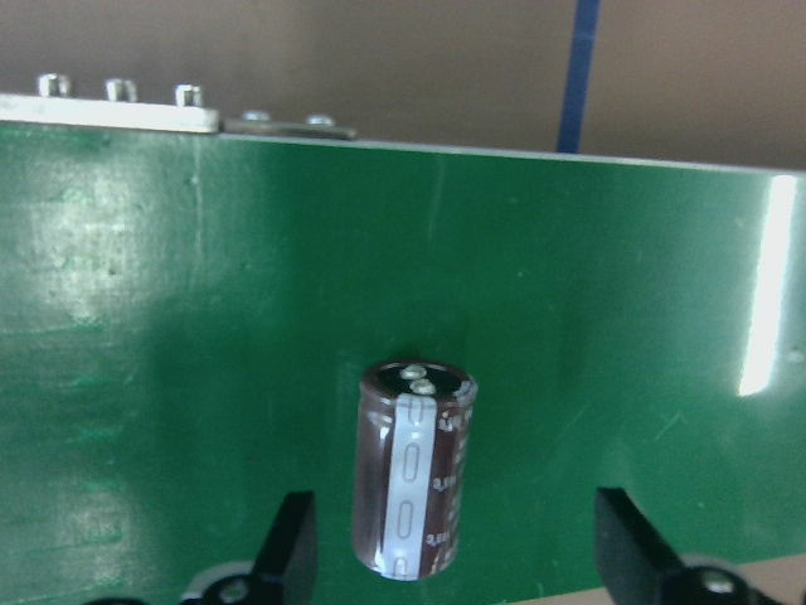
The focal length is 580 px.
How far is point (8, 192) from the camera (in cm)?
13.1
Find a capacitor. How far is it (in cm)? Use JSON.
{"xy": [416, 410], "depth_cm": 14.6}
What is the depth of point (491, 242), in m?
0.17
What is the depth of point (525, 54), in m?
0.22
